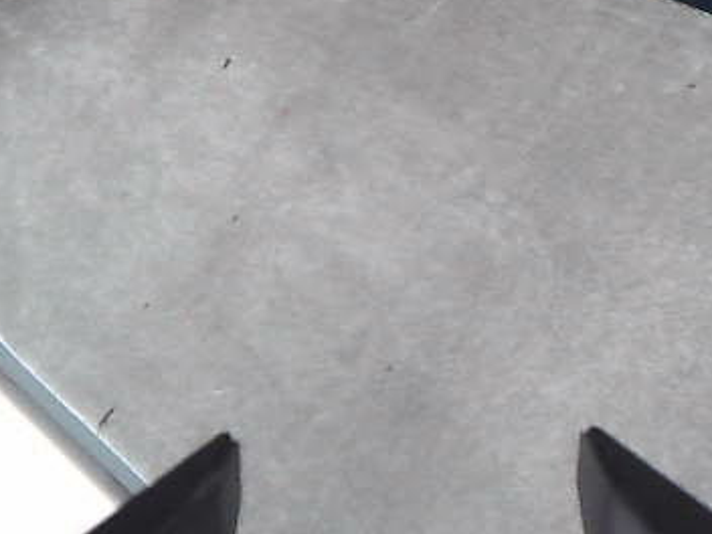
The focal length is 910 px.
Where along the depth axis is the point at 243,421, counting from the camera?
~33.5 cm
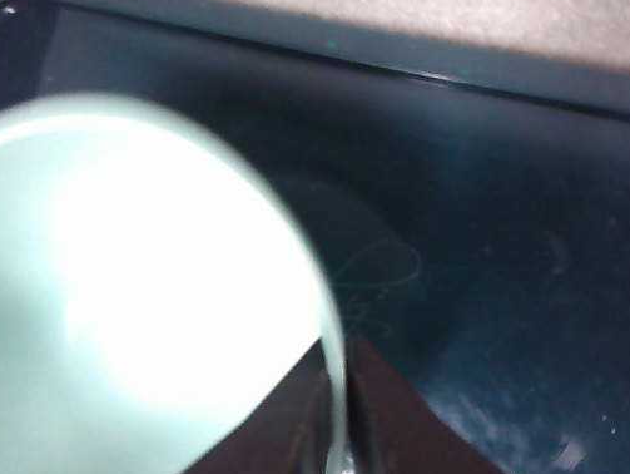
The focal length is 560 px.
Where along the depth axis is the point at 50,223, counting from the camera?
~15.3 cm
